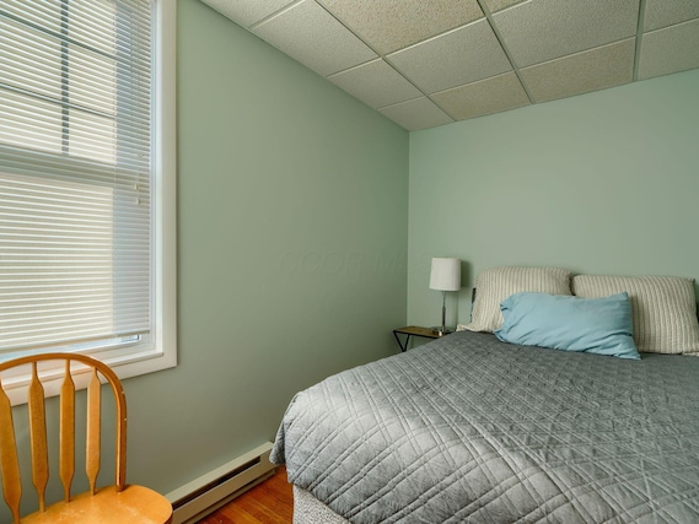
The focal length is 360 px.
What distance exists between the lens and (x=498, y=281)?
2.53 meters

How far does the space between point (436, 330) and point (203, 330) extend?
1.93 metres

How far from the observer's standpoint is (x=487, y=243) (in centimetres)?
289

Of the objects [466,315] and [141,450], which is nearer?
[141,450]

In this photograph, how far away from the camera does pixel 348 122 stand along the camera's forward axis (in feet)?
8.66

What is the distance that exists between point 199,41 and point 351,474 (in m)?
1.98

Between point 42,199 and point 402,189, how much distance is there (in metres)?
2.56

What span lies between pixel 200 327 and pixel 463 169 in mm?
2396

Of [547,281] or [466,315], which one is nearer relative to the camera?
[547,281]

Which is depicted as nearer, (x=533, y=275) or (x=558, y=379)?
(x=558, y=379)

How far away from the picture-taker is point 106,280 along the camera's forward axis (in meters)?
1.46

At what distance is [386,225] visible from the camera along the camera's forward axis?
120 inches

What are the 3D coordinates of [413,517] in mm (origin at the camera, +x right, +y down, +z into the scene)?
(181, 722, 999)

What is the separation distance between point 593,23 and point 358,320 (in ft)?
7.45

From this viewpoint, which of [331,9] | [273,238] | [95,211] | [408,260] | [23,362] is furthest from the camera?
[408,260]

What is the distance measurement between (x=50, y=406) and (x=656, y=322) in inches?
113

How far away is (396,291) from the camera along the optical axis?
3201mm

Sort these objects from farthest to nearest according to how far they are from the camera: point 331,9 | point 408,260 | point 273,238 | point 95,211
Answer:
point 408,260 → point 273,238 → point 331,9 → point 95,211

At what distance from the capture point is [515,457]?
919mm

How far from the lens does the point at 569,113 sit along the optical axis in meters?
2.55

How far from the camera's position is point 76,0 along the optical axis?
1374 millimetres

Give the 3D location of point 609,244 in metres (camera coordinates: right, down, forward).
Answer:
(1.79, -0.12, 2.41)

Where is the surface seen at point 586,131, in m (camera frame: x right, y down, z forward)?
(1.69, -0.93, 2.49)
